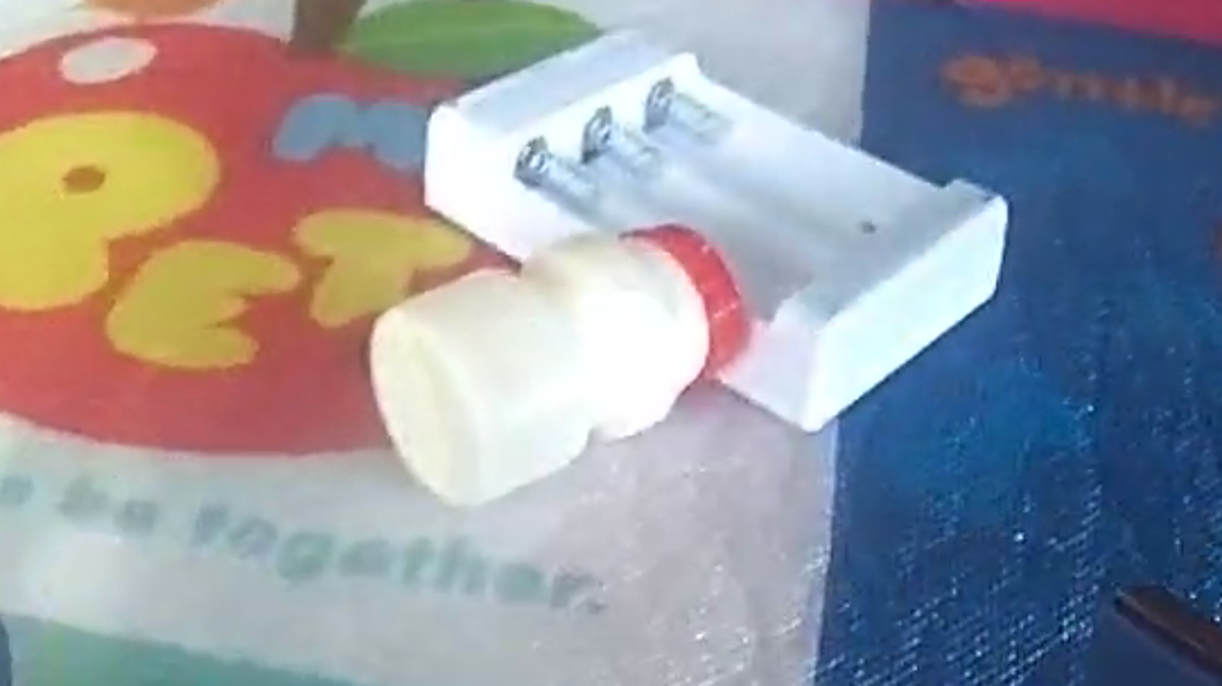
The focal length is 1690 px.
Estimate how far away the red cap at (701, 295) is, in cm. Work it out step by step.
Real size ≈ 1.9 cm
Endpoints: (663, 226), (735, 356)
Size in the image = √((735 - 663)² + (356 - 226)²) = 149 px
Distance from the camera = focal length · real size / size in the image = 1690 · 1.9 / 149 = 21.6 cm
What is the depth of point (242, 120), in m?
0.28
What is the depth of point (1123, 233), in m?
0.26
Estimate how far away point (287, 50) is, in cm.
29.9
